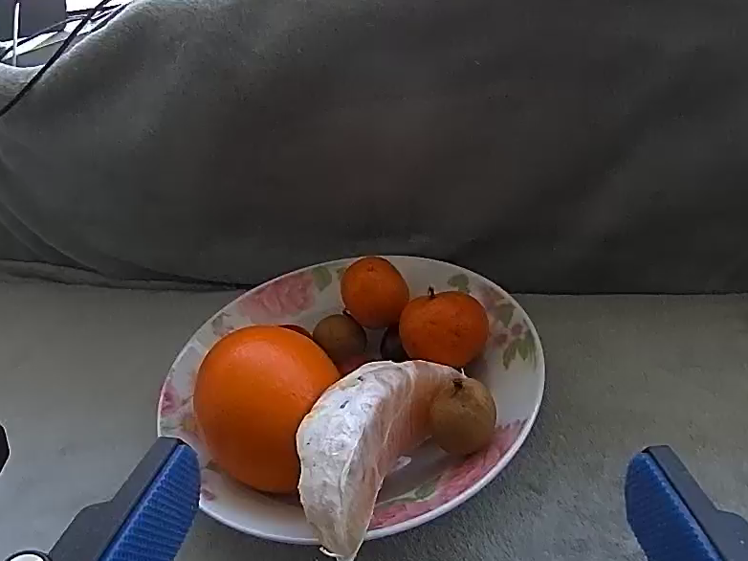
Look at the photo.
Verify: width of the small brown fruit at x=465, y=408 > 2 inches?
No
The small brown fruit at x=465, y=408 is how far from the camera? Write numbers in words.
Nine inches
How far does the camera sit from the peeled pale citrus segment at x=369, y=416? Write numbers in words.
Eight inches
